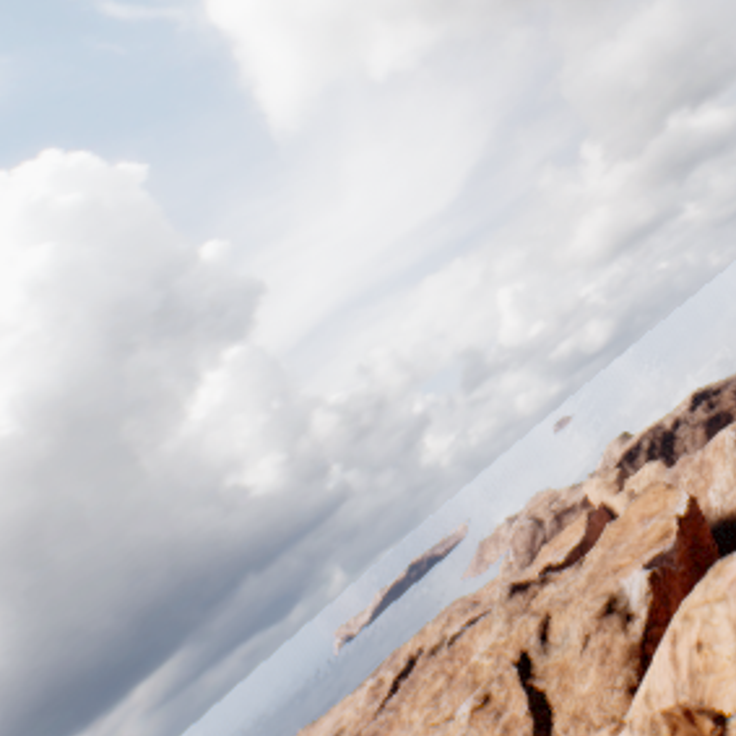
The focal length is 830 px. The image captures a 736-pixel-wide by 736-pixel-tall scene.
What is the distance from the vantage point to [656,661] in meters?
39.0

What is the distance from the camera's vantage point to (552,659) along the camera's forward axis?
198 feet

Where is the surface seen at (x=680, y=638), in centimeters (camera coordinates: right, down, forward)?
(1429, 1181, 3802)

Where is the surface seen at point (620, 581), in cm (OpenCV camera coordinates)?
(1727, 1372, 5650)

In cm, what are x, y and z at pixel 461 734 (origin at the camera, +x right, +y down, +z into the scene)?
(711, 2271, 5921)

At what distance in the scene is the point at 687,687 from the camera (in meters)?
36.3

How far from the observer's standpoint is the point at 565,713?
53526 millimetres

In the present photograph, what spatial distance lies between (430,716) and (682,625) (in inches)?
1567

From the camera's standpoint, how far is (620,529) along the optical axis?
232 feet

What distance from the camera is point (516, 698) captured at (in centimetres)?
5702

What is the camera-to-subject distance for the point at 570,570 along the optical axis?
254 feet

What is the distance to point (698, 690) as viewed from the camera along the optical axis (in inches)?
1405

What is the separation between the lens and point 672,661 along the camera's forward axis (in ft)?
124

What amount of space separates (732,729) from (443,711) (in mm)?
43322
